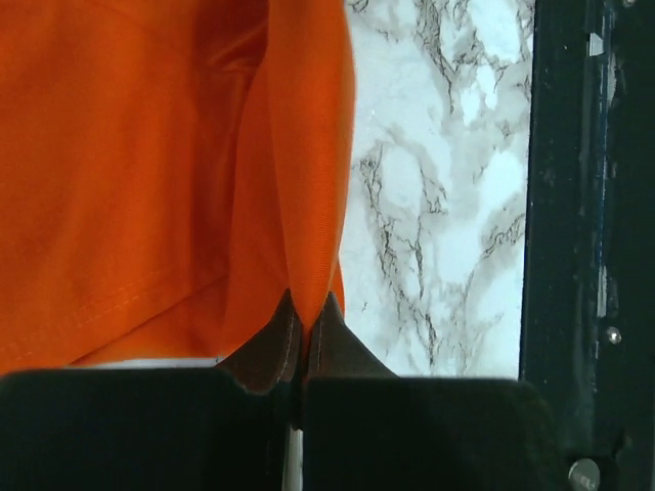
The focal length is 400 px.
Is the orange cloth located at (133, 153) further back in the scene than the black rail located at (583, 205)? Return a boolean.

False

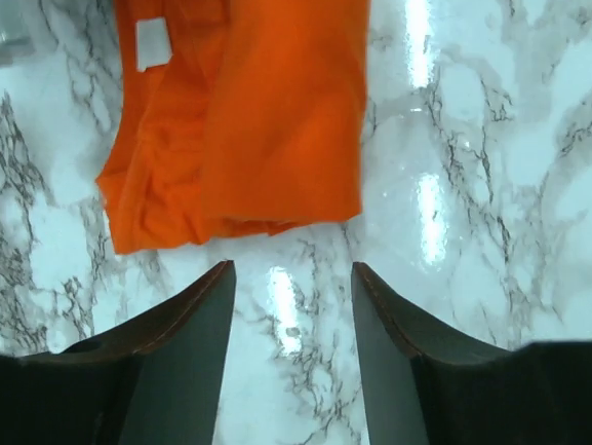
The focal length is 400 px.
Is the spot at (488, 127) further back in the scene than the spot at (10, 346)? Return a boolean.

False

